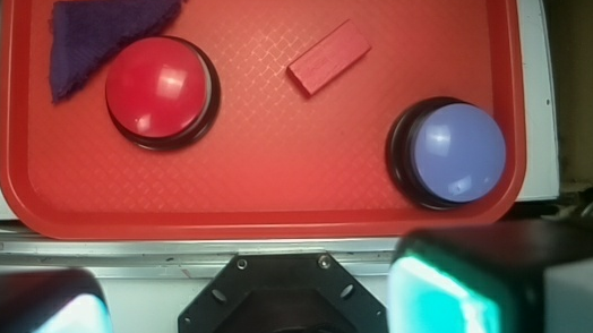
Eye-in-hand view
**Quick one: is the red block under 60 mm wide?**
Yes

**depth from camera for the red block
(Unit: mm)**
I'd say 281 mm.

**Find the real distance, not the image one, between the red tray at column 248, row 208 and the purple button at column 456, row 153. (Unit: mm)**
Around 155 mm.

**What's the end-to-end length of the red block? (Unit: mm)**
63 mm or so.

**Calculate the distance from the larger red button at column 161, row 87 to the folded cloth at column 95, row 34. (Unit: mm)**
Close to 81 mm.

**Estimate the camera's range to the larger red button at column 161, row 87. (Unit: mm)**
Close to 251 mm.

